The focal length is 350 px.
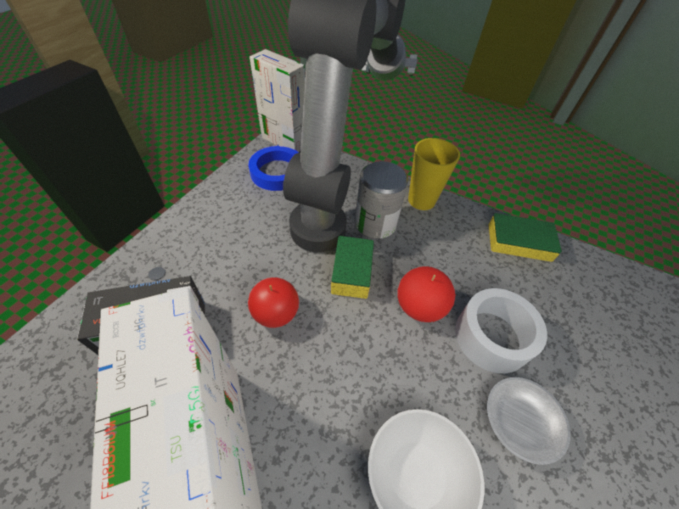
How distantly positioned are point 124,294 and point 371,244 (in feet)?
1.10

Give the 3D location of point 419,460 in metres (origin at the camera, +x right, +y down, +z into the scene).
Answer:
(0.090, 0.231, 0.388)

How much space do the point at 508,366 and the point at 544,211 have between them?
187.3 cm

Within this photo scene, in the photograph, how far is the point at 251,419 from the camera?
40.9 centimetres

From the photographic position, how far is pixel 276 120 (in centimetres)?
68.4

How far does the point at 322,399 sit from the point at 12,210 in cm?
222.4

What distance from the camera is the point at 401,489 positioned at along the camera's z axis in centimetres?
37.0

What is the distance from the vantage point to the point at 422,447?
396 millimetres

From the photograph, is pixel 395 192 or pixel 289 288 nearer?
pixel 289 288

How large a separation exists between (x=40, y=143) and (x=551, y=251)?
161.7 centimetres

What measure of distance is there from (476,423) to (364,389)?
0.14 m

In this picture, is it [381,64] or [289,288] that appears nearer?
[289,288]

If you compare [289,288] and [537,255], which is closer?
[289,288]

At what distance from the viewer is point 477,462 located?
358 mm

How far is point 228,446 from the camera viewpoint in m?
0.27

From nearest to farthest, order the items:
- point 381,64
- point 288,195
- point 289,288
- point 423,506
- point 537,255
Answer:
point 423,506 → point 289,288 → point 288,195 → point 537,255 → point 381,64

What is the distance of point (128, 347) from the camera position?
0.802ft

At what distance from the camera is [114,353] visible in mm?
241

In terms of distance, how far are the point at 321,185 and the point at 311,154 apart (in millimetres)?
42

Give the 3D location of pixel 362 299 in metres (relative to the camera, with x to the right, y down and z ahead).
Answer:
(0.035, 0.067, 0.516)

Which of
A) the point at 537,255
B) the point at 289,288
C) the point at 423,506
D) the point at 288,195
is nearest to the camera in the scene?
the point at 423,506

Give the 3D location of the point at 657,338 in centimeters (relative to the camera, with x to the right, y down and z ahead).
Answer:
(45.9, 12.1, 49.9)

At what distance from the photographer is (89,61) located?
1.65 m
